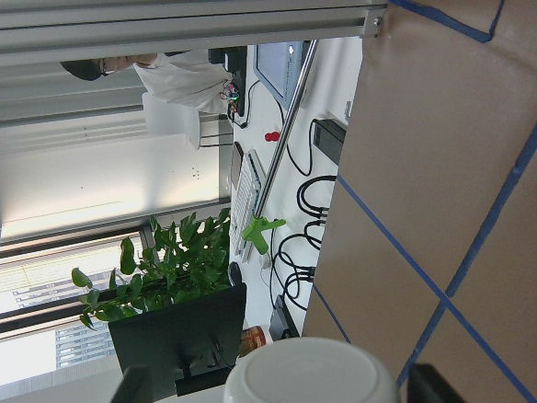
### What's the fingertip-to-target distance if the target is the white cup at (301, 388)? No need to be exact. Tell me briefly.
The white cup at (301, 388) sits 0.01 metres from the gripper's fingertips.

